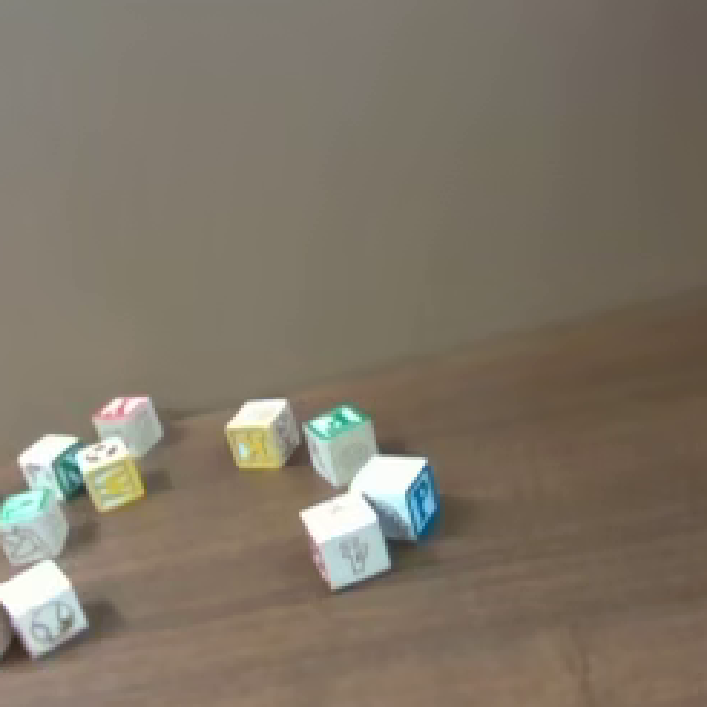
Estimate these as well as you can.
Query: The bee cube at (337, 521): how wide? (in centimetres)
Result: 3.1 centimetres
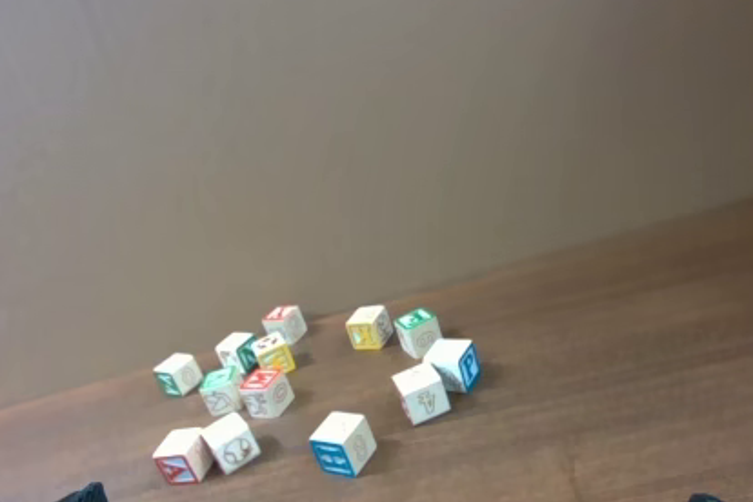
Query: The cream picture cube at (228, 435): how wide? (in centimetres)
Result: 3.2 centimetres
